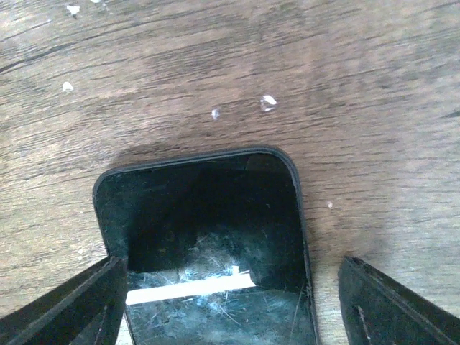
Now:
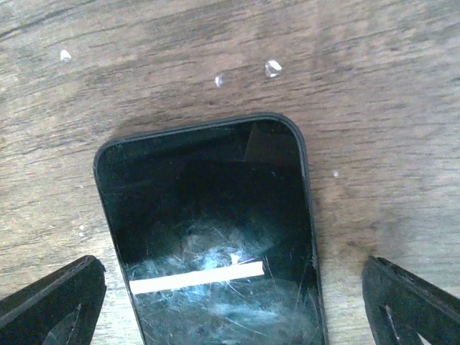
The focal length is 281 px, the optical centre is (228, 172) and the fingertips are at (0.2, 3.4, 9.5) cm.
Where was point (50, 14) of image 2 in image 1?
[54, 48]
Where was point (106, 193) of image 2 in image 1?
[104, 221]
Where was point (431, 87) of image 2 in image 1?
[422, 123]
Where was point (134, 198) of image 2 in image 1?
[133, 225]
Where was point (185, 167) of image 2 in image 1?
[182, 196]
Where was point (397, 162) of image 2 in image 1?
[390, 194]
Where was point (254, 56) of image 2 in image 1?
[250, 91]
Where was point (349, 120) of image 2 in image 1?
[342, 153]
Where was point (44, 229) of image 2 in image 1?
[43, 252]
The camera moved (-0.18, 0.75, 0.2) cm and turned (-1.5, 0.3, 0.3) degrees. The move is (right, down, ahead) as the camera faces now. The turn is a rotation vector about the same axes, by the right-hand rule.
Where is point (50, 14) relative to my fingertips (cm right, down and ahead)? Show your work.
In image 1: (54, 48)
Lens distortion: small
Without the rotation = (54, 48) rotated by (1.5, -0.3, -0.3) degrees = (49, 40)
Disparity in y = 40 - 14 = 26 px
Pixels from centre = 40 - 172 = -132 px
Depth = (focal length * move down - pixels from centre * move ahead) / disparity = (281 * 0.75 - (-132) * 0.2) / 26 = (210.75 - (-26.4)) / 26 = 237.15 / 26 = 9.1 cm
Right of the camera = (x - centre x) * depth / focal length = (50 - 228) * 9.1 / 281 = -5.8 cm
Down from the camera = (y - centre y) * depth / focal length = (14 - 172) * 9.1 / 281 = -5.1 cm
Offset = (right, down, depth) - fingertips = (-5.8, -5.1, 9.1) - (0.2, 3.4, 9.5) = (-6.0, -8.5, -0.4) cm
If I closed now, would that point be between the fingertips? no
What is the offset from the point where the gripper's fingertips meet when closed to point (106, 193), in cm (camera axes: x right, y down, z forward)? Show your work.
In image 1: (104, 221)
Lens distortion: small
Without the rotation = (104, 221) rotated by (1.5, -0.3, -0.3) degrees = (103, 214)
Disparity in y = 214 - 193 = 21 px
Pixels from centre = 214 - 172 = 42 px
Depth = (focal length * move down - pixels from centre * move ahead) / disparity = (281 * 0.75 - 42 * 0.2) / 21 = (210.75 - 8.4) / 21 = 202.35 / 21 = 9.6 cm
Right of the camera = (x - centre x) * depth / focal length = (106 - 228) * 9.6 / 281 = -4.2 cm
Down from the camera = (y - centre y) * depth / focal length = (193 - 172) * 9.6 / 281 = 0.7 cm
Offset = (right, down, depth) - fingertips = (-4.2, 0.7, 9.6) - (0.2, 3.4, 9.5) = (-4.4, -2.7, 0.1) cm
If I closed now, would that point be between the fingertips? no
